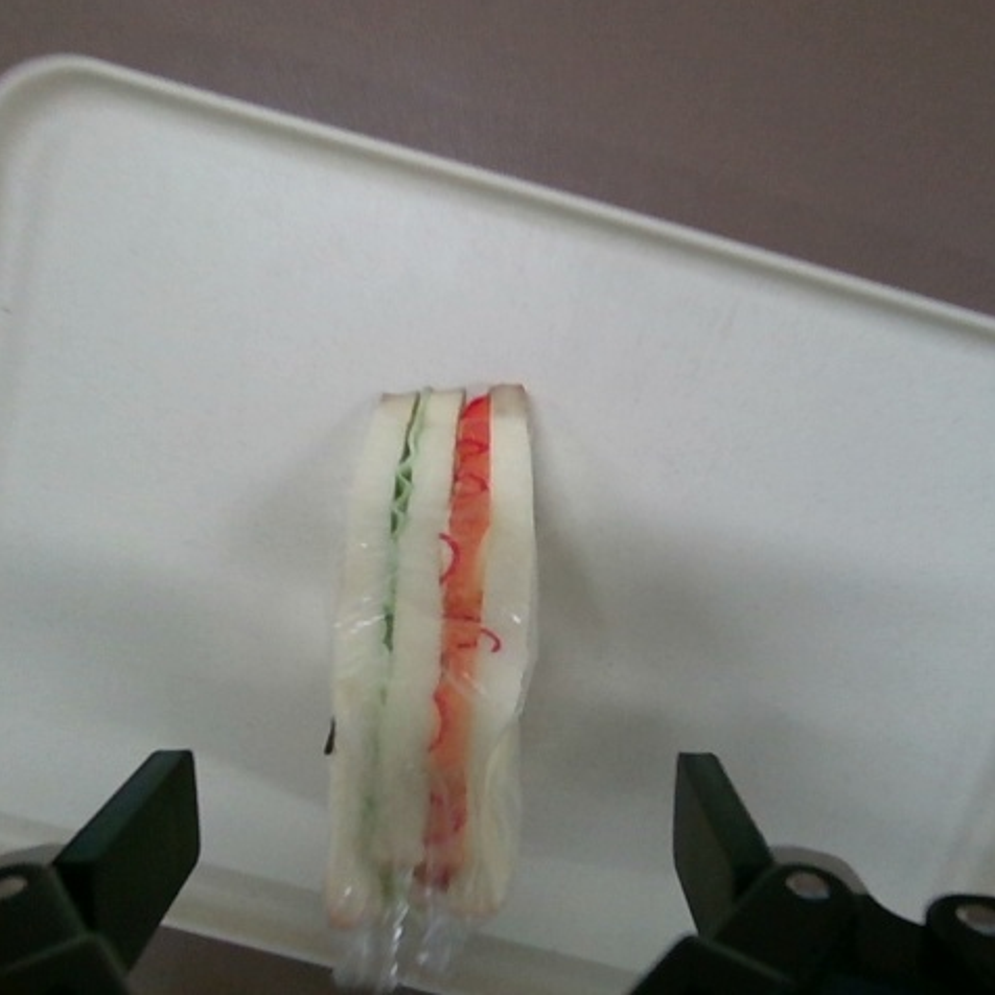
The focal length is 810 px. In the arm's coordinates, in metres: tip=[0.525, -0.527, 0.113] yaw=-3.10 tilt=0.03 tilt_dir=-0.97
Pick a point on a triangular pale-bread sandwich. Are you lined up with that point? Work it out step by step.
Triangular pale-bread sandwich: pixel (429, 661)
Where the gripper would land: (453, 706)
Gap right in the picture: about -0.006 m
Gap up in the picture: about 0.009 m
Picture right, in the arm's axes = (cos(yaw), sin(yaw)) = (cos(-3.10), sin(-3.10)) = (-0.999, -0.042)
Picture up, in the arm's axes = (-sin(yaw), cos(yaw)) = (0.042, -0.999)
Move = gap right * picture right + gap up * picture up = -0.006 * (-0.999, -0.042) + 0.009 * (0.042, -0.999) = (0.006, -0.009) m
New position = tip + move = (0.525, -0.527) + (0.006, -0.009) = (0.531, -0.536) m
Length of the move = sqrt(0.006^2 + (-0.009)^2) = 0.011 m
Lined up (within 0.02 m)? 0.011 < 0.02, so yes
